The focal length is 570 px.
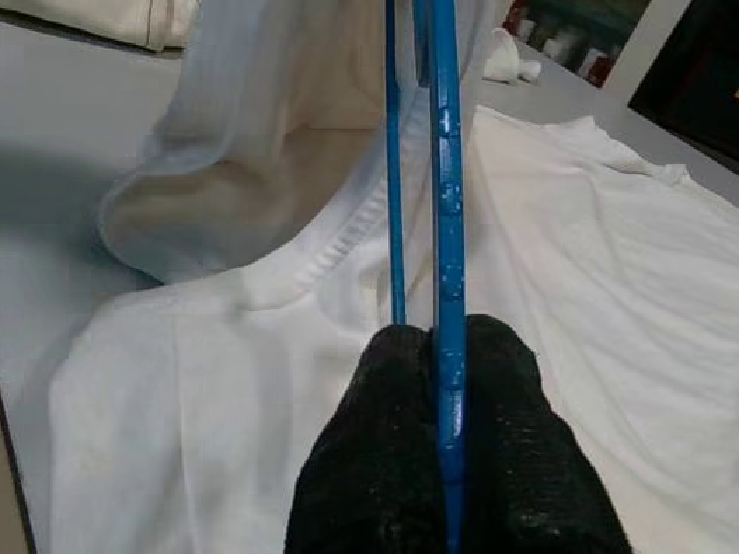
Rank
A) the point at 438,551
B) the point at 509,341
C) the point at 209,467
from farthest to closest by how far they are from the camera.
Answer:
the point at 209,467, the point at 509,341, the point at 438,551

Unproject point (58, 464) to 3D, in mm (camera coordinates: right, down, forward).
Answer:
(-78, 48, 144)

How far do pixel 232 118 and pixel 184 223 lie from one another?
0.057 meters

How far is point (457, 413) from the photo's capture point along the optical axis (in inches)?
2.76

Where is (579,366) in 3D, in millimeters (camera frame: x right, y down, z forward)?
(90, 38, 237)

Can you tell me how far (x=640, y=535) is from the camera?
0.171 m

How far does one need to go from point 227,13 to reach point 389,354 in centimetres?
12.2

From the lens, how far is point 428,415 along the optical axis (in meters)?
0.070

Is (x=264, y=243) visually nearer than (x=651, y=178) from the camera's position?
Yes

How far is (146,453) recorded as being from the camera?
5.92 inches

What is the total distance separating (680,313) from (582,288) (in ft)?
0.210

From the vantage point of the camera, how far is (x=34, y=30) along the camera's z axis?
350 mm

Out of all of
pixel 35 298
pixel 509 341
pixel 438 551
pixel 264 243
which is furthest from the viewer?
pixel 264 243

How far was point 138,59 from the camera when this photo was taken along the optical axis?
0.359 meters

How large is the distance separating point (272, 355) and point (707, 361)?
21.7 cm

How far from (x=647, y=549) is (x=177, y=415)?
14.6 cm

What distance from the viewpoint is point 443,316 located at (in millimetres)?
74

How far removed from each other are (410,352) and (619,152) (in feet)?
1.607

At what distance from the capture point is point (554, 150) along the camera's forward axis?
0.450 meters

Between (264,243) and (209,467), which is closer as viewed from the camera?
(209,467)

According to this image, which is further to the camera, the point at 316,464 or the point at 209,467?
the point at 209,467

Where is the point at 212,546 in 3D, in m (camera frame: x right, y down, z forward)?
(-0.038, 0.065, 0.135)

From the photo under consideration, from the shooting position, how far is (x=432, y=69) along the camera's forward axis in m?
0.085
